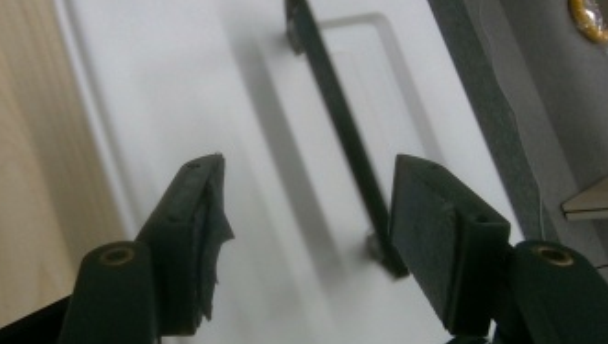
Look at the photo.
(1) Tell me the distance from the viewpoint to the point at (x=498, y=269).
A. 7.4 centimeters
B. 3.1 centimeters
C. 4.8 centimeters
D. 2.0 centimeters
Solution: A
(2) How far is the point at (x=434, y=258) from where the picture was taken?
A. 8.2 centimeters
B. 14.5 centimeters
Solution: A
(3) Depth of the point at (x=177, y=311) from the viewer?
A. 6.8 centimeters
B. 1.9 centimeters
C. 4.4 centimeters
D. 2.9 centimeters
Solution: A
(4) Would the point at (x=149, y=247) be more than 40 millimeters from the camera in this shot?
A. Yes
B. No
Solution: A
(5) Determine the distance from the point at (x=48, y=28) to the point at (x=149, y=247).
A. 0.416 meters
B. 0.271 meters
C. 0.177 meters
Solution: B
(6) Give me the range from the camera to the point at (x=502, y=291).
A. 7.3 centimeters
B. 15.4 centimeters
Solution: A
